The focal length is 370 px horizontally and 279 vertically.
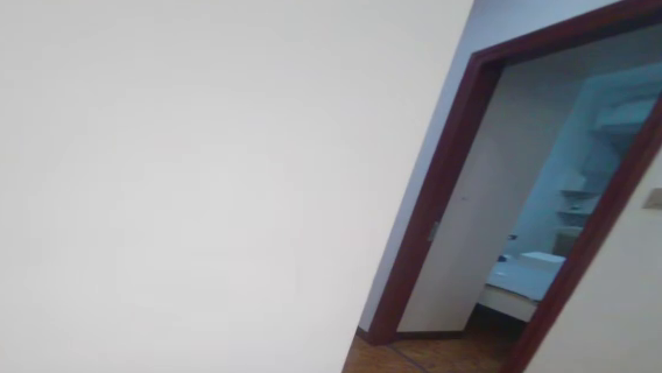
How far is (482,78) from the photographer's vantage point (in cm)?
232.2

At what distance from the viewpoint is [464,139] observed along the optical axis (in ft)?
7.837

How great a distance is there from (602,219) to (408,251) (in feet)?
3.065

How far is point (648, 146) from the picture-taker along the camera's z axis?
159.0cm

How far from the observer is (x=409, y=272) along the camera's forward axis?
2.336 m

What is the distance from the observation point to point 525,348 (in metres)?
1.553

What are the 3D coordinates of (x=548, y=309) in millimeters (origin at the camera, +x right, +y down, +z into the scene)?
(827, 637, 1558)

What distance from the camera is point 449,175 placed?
2.386m

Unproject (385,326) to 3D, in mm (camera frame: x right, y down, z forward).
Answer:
(374, 1182, 2331)

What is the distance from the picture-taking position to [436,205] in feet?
7.714

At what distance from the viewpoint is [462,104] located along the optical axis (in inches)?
90.89

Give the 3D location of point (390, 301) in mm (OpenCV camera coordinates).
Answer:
(383, 939, 2321)

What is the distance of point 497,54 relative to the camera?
229.2 cm
